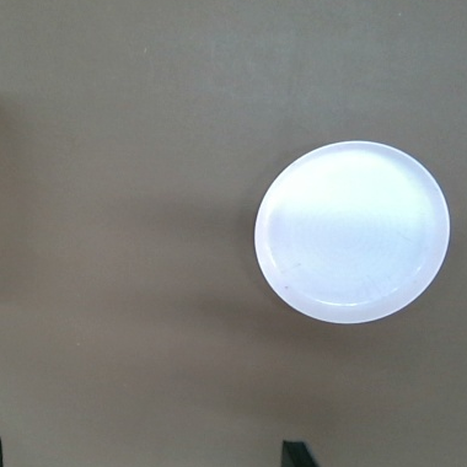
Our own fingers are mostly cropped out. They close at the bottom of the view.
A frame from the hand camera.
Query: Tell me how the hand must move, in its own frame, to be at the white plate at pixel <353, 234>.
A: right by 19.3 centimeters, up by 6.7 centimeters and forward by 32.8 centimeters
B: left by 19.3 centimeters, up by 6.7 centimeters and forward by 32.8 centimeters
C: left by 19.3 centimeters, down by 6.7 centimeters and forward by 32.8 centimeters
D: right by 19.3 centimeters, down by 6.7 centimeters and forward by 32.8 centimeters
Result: A
